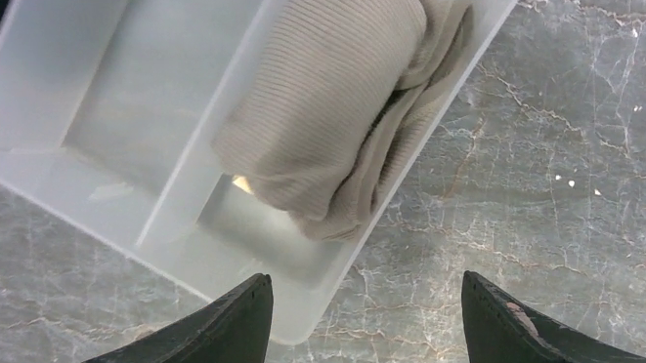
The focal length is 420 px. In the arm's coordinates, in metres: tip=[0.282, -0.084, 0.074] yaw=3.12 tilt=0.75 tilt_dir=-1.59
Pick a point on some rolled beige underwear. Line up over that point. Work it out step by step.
Rolled beige underwear: pixel (326, 113)
Where the gripper would land: (367, 251)
Error right in the picture ≈ -0.012 m
Error up in the picture ≈ 0.059 m
Picture right, in the arm's axes = (cos(yaw), sin(yaw)) = (cos(3.12), sin(3.12)) = (-1.000, 0.022)
Picture up, in the arm's axes = (-sin(yaw), cos(yaw)) = (-0.022, -1.000)
Move = error right * picture right + error up * picture up = -0.012 * (-1.000, 0.022) + 0.059 * (-0.022, -1.000) = (0.011, -0.059) m
New position = tip + move = (0.282, -0.084) + (0.011, -0.059) = (0.293, -0.143) m
Length of the move = sqrt(0.011^2 + (-0.059)^2) = 0.060 m
Lined up before moving (within 0.02 m)? 0.060 >= 0.02, so no
